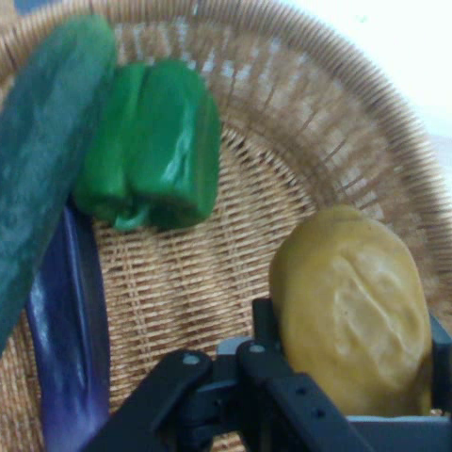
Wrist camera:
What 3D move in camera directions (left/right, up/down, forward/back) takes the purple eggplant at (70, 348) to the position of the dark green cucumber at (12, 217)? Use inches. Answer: left 0.3 in / up 2.5 in / back 1.9 in
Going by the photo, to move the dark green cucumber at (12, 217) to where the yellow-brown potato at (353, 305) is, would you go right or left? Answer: right
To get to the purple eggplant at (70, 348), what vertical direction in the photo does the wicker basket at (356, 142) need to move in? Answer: down
